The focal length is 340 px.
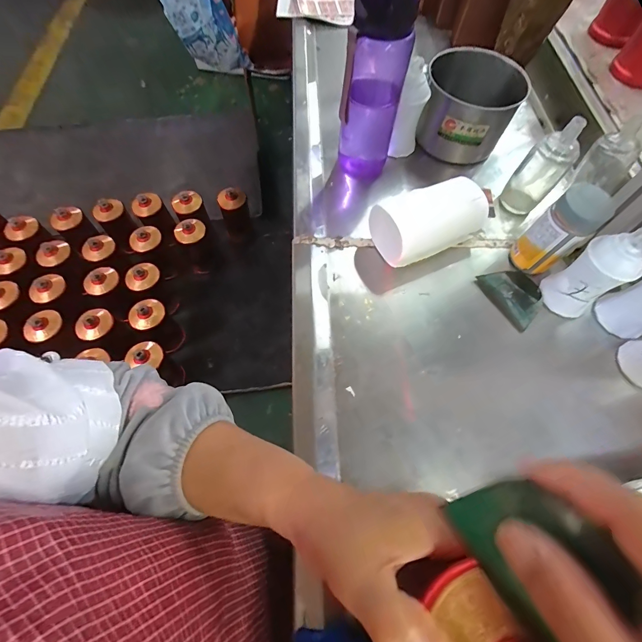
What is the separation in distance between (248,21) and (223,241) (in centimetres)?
80.6

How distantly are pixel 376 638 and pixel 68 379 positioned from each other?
0.804ft

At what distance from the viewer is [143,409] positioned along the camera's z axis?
0.876ft

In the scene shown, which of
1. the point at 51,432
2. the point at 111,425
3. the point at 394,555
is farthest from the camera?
the point at 111,425

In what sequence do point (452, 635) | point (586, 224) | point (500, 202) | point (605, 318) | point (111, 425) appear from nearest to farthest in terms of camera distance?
point (452, 635) → point (111, 425) → point (586, 224) → point (605, 318) → point (500, 202)

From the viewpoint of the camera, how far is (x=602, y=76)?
1.974 feet

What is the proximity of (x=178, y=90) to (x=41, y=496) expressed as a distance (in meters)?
1.968

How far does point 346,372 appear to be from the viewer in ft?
1.229

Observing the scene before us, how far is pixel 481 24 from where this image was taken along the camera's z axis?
61.9 cm

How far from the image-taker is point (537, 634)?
0.144 m

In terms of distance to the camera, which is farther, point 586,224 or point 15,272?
point 15,272

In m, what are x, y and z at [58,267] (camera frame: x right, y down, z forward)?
(-0.700, -0.142, 0.911)

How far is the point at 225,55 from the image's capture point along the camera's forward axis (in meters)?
0.990

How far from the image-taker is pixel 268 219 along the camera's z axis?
45.42 inches

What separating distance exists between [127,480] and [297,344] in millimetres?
194

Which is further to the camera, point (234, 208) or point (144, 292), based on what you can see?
point (234, 208)

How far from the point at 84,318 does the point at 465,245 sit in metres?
0.879

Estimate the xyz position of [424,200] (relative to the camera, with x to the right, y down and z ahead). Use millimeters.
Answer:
(125, -146, 413)

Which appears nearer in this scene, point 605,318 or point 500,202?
point 605,318

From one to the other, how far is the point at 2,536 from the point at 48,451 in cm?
5.9

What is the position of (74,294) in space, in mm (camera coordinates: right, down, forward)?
(-642, -70, 889)

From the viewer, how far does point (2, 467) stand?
0.596 feet

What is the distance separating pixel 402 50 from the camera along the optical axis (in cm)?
36.8
